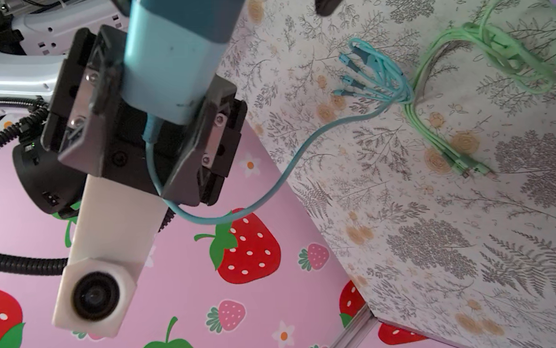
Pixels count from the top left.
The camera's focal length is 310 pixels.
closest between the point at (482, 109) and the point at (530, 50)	point at (530, 50)
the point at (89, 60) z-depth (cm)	14.2
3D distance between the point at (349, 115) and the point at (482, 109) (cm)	17.6
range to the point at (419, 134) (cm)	44.6
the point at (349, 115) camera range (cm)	51.3
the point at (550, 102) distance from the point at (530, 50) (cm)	5.2
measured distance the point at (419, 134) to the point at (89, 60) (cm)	41.0
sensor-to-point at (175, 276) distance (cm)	67.6
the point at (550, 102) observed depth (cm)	33.3
